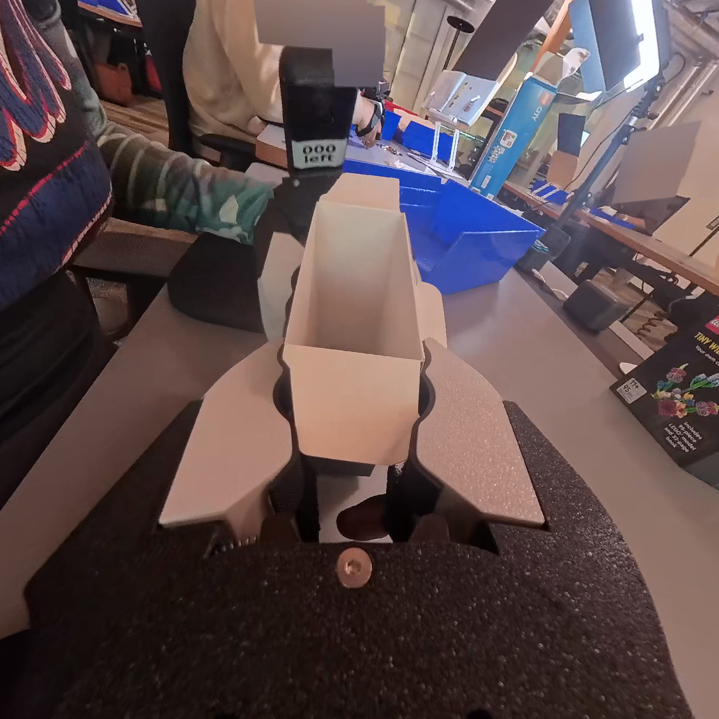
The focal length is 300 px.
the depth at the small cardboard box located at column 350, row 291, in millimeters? The camera is 178 millimeters from the small cardboard box located at column 350, row 291.
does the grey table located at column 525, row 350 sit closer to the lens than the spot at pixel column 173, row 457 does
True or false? false
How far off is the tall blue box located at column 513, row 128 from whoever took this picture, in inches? The camera is 27.8 inches from the tall blue box located at column 513, row 128.
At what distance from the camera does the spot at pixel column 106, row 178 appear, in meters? The camera is 0.213 meters from the spot at pixel column 106, row 178.
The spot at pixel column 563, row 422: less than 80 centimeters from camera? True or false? true
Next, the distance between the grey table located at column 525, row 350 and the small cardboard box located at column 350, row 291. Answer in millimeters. Roughly 314 millimeters in a straight line.
